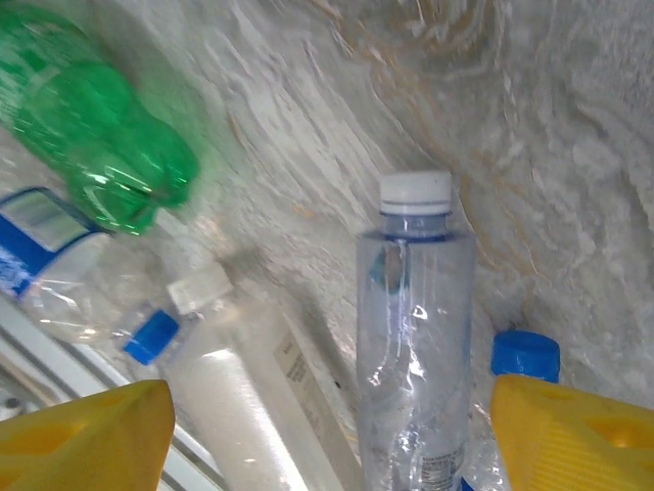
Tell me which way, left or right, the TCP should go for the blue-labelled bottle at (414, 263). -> right
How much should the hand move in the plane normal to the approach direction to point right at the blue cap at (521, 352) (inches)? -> right by 3.5 in and down by 2.0 in
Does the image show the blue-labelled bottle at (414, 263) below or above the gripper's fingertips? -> above
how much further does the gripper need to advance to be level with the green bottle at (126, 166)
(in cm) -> ~11.5 cm
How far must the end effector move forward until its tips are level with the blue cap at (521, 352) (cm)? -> ~7.6 cm
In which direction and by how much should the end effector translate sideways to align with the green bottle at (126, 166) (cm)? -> left by 9.5 cm
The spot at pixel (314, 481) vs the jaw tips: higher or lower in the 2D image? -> lower
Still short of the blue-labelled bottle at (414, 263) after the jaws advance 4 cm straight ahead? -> yes
